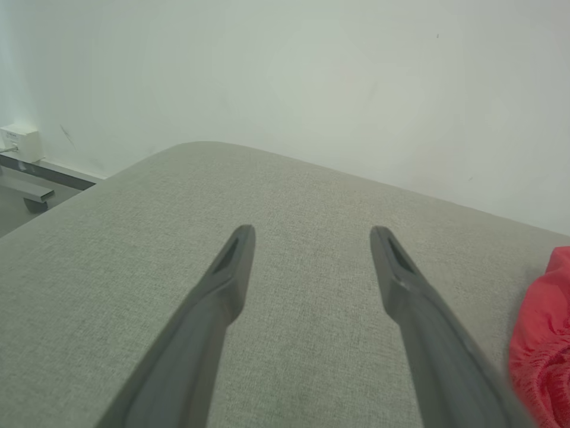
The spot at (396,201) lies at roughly 41.4 centimeters from the camera.
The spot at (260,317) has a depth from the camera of 22.0 centimeters.
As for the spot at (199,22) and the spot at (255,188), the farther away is the spot at (199,22).
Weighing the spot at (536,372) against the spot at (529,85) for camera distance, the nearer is the spot at (536,372).
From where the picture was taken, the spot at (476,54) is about 52.5 centimeters away.
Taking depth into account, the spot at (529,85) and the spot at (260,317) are 66.6 centimeters apart.
